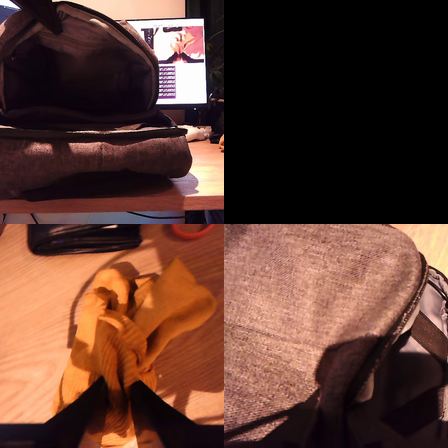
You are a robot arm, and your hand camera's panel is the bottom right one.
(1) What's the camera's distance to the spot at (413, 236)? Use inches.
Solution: 15.5 inches
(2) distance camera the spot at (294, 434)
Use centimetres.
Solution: 8.1 centimetres
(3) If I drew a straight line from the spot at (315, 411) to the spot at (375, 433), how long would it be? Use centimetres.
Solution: 2.9 centimetres
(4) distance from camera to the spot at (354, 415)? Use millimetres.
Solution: 96 millimetres
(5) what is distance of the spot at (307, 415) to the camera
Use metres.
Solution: 0.095 metres
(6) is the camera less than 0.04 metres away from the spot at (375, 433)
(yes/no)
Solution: no
